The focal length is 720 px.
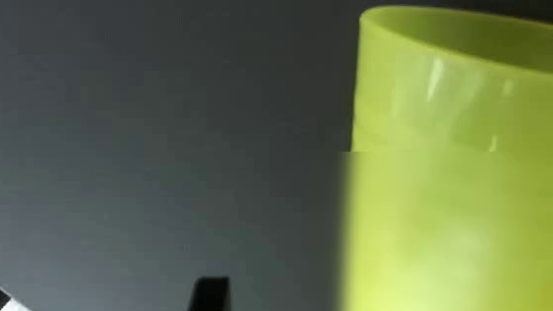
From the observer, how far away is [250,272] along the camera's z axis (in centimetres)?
22.0

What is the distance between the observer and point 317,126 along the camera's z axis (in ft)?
0.683

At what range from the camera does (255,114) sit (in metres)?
0.210

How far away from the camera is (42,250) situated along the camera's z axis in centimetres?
22.8

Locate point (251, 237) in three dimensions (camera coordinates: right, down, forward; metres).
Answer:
(-0.008, 0.025, 0.218)

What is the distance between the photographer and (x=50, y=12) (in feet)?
0.693

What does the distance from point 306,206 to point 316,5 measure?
0.057m

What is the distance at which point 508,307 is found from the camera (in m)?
0.135

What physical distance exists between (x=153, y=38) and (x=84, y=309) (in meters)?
0.090

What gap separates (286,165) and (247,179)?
0.50 inches

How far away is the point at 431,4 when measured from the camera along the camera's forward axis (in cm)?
19.8

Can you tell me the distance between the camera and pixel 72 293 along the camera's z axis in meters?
0.231

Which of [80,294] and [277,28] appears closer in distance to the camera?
[277,28]

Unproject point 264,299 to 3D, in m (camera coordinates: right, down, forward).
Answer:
(-0.004, 0.045, 0.221)

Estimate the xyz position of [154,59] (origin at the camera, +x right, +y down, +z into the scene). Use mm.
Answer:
(-35, -27, 210)

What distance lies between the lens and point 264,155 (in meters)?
0.212

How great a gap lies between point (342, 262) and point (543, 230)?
0.308 ft

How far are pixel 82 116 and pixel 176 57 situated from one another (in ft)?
0.112

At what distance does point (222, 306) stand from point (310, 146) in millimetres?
79
